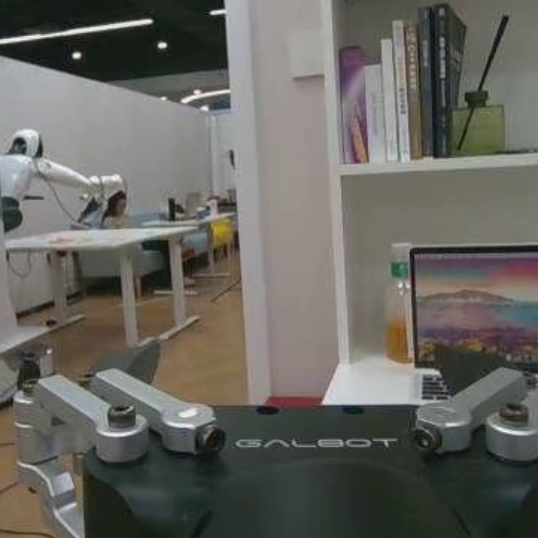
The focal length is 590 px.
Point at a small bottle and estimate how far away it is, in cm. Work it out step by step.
Position in the image: (400, 289)
Edges: (398, 245), (398, 361)
Span in the image = 361 − 245 = 116 px
Real span ≈ 20.1 cm
Depth = focal length × real span / span in the image = 590 × 20.1 / 116 = 102.2 cm
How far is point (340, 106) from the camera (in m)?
1.04
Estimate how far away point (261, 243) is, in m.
1.30
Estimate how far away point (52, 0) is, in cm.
605.6
